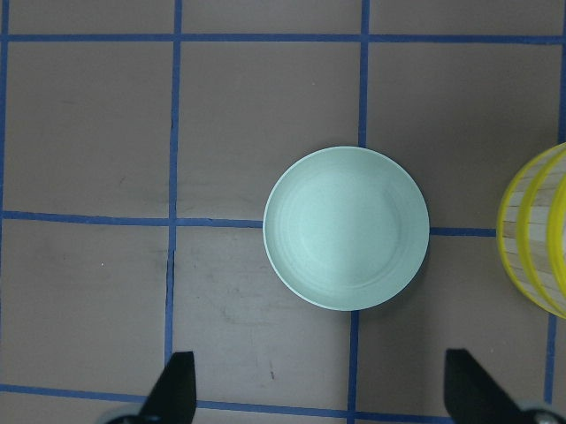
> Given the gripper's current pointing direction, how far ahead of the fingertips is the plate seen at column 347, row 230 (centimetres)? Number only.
36.0
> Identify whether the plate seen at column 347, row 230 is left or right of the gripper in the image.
right
